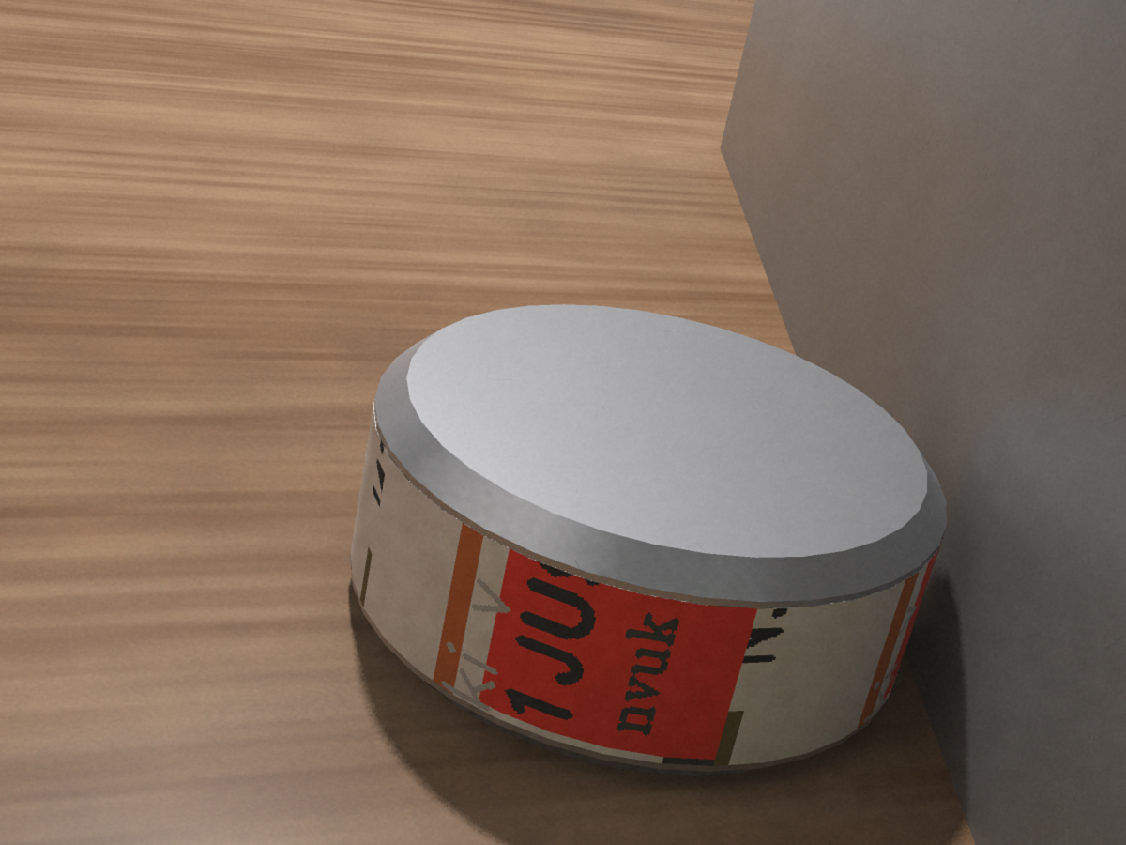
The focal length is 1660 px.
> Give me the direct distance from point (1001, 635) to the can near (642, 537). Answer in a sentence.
From point (1001, 635) to the can near (642, 537) it is 54 mm.
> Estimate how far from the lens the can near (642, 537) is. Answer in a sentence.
The z-distance from the camera to the can near (642, 537) is 209 mm.
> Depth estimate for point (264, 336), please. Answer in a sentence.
The depth of point (264, 336) is 323 mm.
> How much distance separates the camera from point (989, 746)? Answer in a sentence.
Point (989, 746) appears at a camera distance of 224 mm.
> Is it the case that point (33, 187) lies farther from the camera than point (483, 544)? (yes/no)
yes
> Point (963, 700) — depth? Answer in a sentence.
From the lens, point (963, 700) is about 236 mm away.
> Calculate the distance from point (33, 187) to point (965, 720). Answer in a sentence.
The direct distance between point (33, 187) and point (965, 720) works out to 240 mm.
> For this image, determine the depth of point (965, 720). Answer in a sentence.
Point (965, 720) is at a depth of 234 mm.
